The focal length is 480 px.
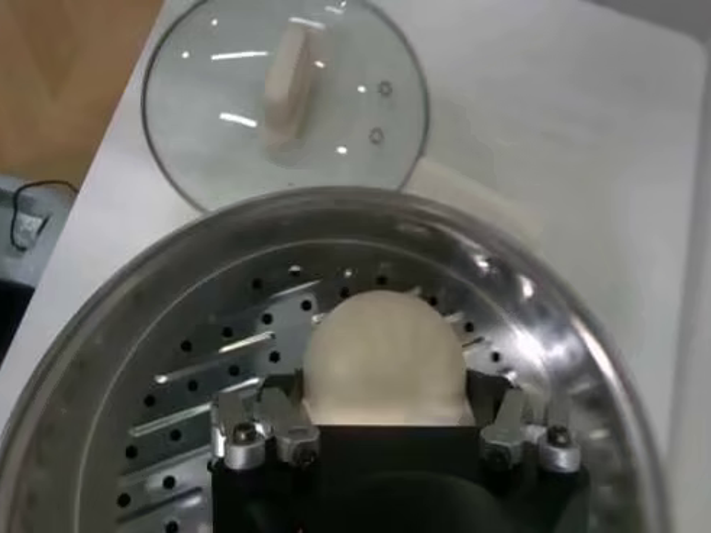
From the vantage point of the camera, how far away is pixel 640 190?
19.57 inches

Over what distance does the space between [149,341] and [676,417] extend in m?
0.47

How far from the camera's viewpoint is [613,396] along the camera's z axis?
22.5cm

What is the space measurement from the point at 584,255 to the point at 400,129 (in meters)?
0.23

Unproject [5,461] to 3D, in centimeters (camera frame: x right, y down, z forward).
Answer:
(-14.6, 8.1, 19.8)

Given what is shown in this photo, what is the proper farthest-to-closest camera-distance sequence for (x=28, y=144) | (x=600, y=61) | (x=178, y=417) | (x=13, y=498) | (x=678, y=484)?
(x=28, y=144) → (x=600, y=61) → (x=678, y=484) → (x=178, y=417) → (x=13, y=498)

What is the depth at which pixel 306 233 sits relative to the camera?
0.851 feet

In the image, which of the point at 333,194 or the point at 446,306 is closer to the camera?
the point at 333,194

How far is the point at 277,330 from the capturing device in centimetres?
28.4

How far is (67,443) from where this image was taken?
0.764 ft

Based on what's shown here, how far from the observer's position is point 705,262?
0.47 meters

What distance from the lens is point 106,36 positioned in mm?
1302

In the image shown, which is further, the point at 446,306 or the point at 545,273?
the point at 446,306

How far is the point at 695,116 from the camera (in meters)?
0.53

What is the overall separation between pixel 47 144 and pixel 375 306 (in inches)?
51.70

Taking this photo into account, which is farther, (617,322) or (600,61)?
(600,61)

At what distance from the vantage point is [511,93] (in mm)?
509

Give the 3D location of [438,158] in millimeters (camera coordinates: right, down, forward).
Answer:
(84, -110, 483)

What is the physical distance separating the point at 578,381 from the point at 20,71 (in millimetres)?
1541

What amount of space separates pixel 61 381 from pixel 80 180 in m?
1.17

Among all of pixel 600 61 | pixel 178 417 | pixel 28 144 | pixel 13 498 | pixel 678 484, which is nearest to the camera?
pixel 13 498

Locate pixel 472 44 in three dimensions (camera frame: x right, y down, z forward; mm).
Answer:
(129, -245, 519)

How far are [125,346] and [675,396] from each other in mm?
482
